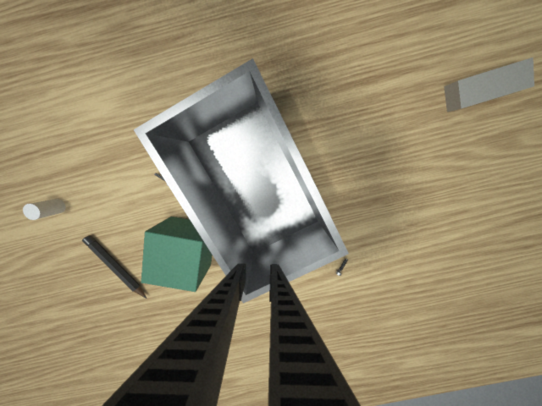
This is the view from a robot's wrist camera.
measured depth of the point at <485, 390>: 103.5 centimetres
camera depth of the cube near <174, 255>: 18.4 centimetres
estimated depth of the bolt near <341, 267>: 23.3 centimetres
3D dist the point at <226, 188> to the block near <489, 85>: 25.4 centimetres
the bin near <243, 180> distance from the pencil near <113, 265>: 17.0 centimetres
